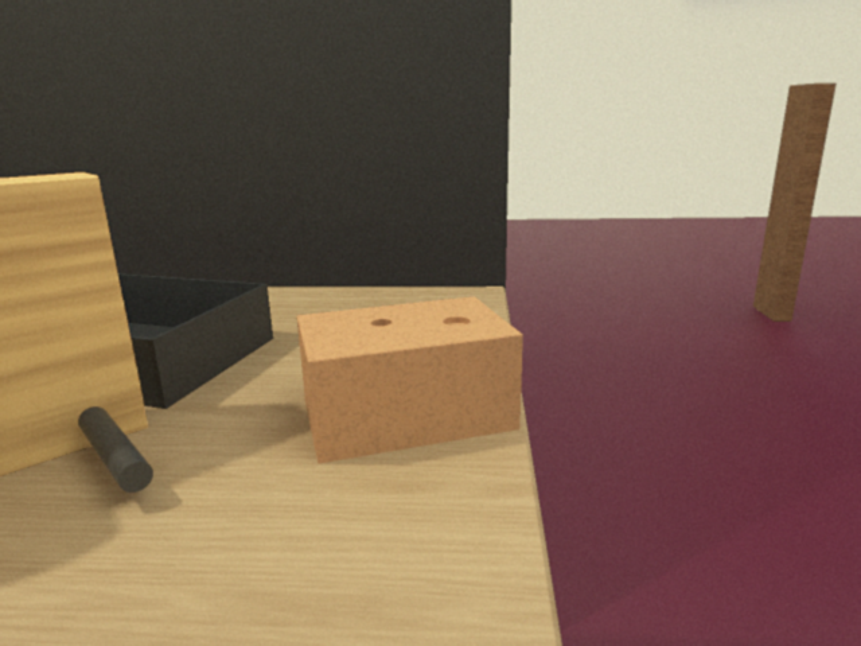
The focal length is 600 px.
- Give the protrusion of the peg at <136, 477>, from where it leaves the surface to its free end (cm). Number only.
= 6.6
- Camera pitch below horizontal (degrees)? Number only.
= 19
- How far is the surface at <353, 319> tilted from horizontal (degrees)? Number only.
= 0
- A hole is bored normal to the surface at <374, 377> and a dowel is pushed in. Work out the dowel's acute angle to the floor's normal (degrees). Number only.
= 90
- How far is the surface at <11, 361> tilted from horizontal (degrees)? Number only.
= 90
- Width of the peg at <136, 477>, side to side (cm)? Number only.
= 1.3
